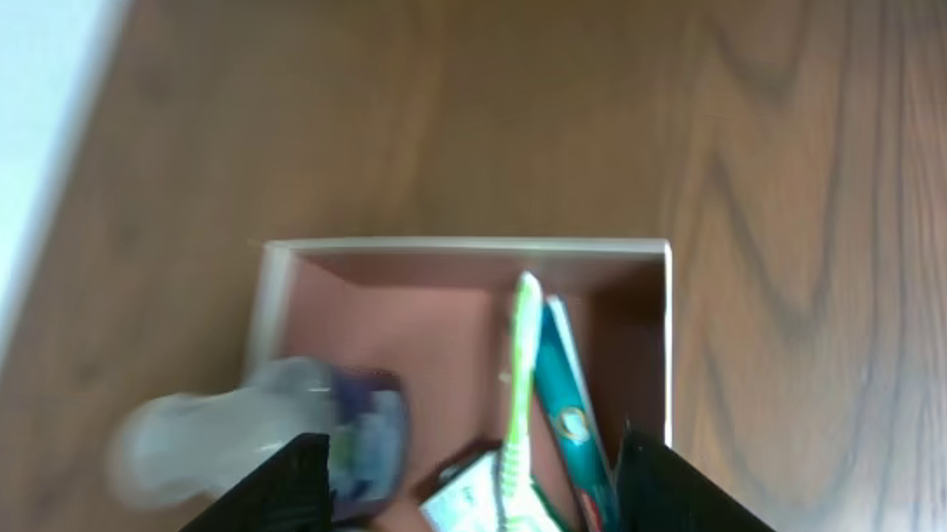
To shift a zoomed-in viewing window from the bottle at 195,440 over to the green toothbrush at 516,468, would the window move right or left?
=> right
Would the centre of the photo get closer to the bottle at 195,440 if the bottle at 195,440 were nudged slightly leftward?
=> no
